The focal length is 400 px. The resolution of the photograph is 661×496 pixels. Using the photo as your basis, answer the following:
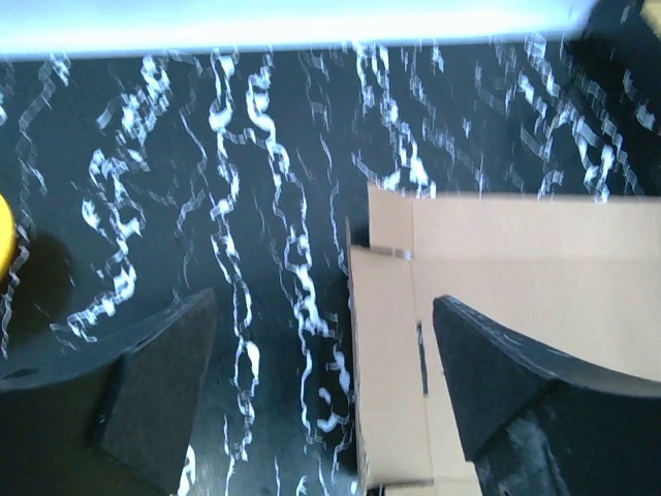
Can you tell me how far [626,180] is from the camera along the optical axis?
0.427 m

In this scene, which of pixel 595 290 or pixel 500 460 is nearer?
pixel 500 460

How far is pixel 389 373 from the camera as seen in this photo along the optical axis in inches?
12.87

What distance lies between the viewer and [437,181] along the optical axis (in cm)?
40.3

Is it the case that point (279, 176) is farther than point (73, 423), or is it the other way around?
point (279, 176)

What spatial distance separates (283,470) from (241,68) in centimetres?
39.1

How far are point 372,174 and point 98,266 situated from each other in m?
0.260

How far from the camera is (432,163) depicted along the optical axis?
41.1cm

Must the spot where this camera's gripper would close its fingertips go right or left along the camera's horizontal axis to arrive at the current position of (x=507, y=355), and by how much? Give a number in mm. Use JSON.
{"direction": "right", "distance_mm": 40}

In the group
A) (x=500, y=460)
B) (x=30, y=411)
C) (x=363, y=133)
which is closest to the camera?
(x=30, y=411)

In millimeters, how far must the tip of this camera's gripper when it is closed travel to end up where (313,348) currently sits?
190

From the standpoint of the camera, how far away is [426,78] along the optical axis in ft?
1.493

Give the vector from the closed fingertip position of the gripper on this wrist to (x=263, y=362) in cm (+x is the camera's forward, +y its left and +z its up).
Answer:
(17.2, 5.2, -6.9)

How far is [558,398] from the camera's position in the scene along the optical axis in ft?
0.220

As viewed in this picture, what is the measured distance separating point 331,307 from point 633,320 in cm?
27.8

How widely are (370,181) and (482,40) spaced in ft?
0.842

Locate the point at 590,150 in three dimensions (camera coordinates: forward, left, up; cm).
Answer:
(43.8, -28.4, 11.1)

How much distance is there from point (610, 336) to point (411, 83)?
12.74 inches

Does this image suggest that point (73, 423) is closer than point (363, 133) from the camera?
Yes

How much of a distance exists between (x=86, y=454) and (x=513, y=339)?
0.312 feet

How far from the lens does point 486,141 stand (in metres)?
0.429

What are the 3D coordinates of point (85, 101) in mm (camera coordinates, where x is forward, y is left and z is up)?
(399, 247, 150)

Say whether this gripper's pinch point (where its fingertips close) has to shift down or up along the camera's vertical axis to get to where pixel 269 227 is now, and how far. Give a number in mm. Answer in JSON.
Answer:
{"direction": "up", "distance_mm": 41}

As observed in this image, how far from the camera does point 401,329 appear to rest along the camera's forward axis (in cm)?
34.2

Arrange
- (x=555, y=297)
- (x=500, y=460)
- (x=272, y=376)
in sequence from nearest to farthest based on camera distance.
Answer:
(x=500, y=460) < (x=272, y=376) < (x=555, y=297)

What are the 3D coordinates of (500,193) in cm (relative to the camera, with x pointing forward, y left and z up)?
(40.5, -17.0, 5.9)

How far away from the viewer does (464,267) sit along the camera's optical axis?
1.214 ft
